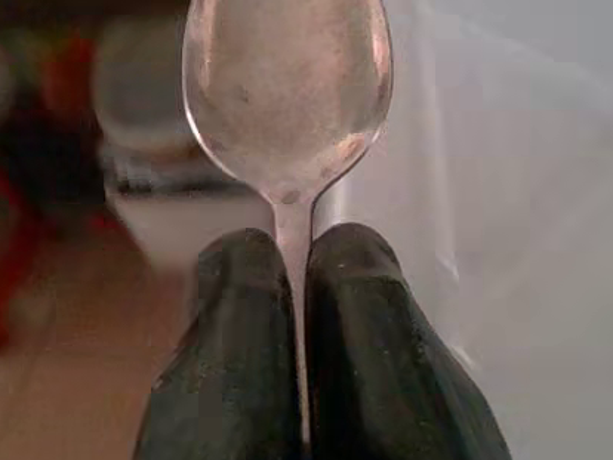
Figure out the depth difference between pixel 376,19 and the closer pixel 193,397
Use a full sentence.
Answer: Compared with pixel 193,397, pixel 376,19 is farther from the lens by 65 mm.
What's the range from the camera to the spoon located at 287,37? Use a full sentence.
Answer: The spoon located at 287,37 is at a depth of 123 mm.
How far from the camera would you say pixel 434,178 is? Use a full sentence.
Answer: The distance from the camera to pixel 434,178 is 189 mm.
